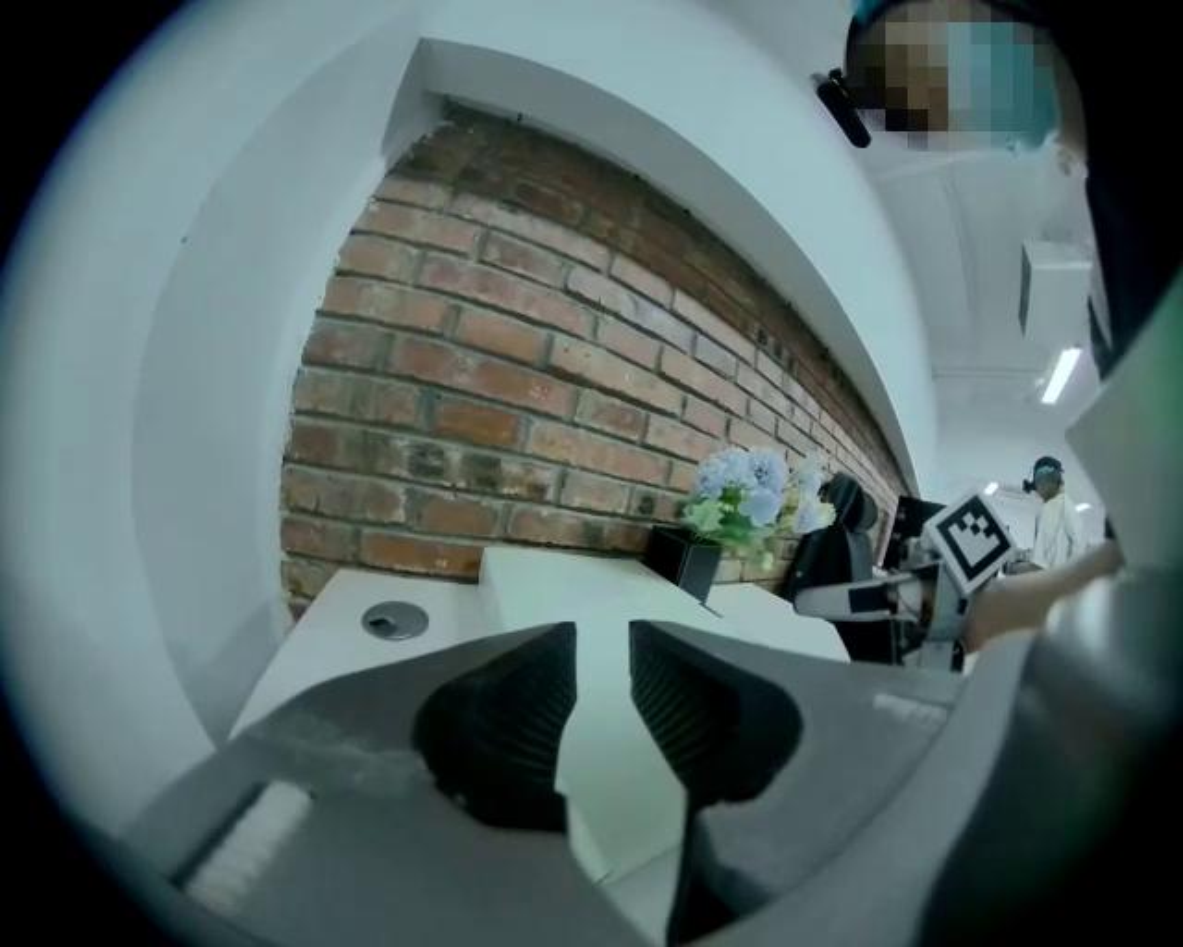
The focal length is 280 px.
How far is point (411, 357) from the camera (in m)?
0.27
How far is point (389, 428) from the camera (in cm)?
27.3
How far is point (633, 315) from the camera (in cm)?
38.5
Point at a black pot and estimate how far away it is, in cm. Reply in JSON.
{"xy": [684, 561], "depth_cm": 37.7}
